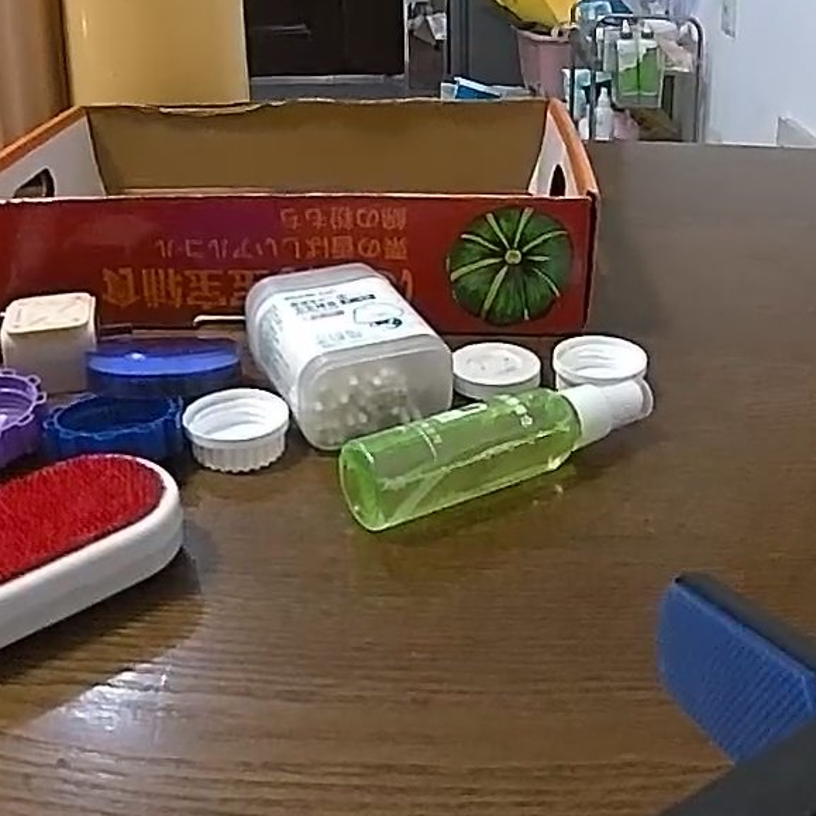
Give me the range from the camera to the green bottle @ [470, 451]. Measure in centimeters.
36.3 centimeters or so.
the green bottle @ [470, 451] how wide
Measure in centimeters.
Something like 3.1 centimeters.
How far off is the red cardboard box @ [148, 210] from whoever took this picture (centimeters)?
49.9 centimeters or so.
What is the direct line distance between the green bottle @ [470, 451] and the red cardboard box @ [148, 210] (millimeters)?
They're about 216 millimeters apart.
